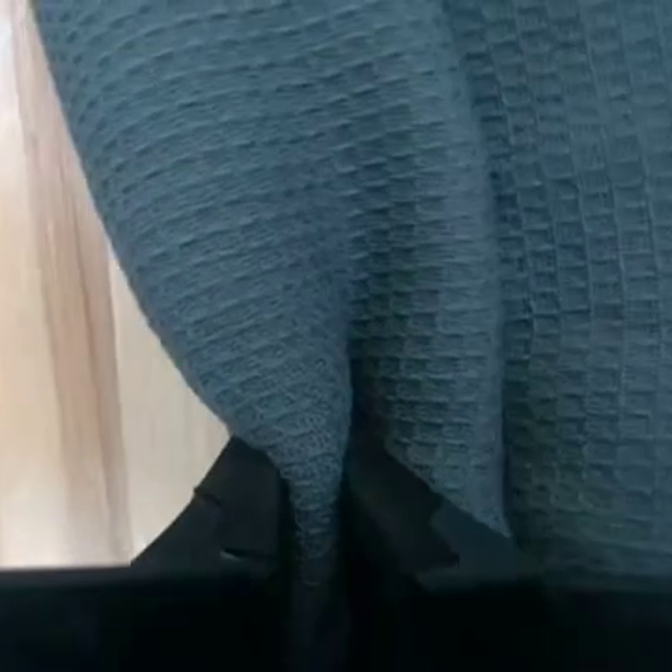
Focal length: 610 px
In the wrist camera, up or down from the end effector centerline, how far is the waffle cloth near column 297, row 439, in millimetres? up by 12mm
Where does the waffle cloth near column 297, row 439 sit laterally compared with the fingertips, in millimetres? left by 4mm
